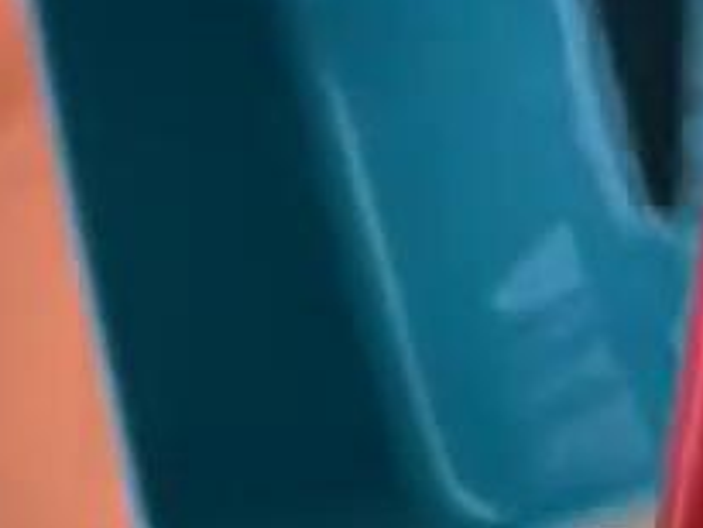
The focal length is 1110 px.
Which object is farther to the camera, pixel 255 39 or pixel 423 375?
pixel 255 39

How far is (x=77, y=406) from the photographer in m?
0.35

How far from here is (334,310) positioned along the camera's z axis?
28.3 centimetres

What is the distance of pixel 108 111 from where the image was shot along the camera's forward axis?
263 millimetres

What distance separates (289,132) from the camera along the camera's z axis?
0.30 m

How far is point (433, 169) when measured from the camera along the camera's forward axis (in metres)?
0.29

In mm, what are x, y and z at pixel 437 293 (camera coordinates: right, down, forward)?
(22, 7, 281)

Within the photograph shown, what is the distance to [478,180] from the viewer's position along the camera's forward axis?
280 millimetres

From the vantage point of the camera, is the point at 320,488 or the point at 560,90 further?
the point at 560,90

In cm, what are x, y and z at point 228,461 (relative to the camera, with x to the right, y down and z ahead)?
(-2.4, 4.0, 23.7)

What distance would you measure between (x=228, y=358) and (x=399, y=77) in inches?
3.64

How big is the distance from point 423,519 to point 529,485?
2.6 centimetres

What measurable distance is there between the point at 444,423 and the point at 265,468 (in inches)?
1.95

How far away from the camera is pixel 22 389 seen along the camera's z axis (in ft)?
1.19

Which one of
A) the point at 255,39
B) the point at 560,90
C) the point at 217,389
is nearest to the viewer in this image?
the point at 217,389

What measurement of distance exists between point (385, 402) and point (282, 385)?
0.03 metres

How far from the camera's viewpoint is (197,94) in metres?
0.29

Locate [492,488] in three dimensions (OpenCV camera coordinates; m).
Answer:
(0.033, 0.053, 0.259)

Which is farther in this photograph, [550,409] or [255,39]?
[255,39]

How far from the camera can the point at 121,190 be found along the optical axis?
0.25 meters

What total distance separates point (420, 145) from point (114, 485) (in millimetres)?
131

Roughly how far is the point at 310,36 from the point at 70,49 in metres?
0.07

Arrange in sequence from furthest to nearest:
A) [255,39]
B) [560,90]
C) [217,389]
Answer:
[255,39] > [560,90] > [217,389]
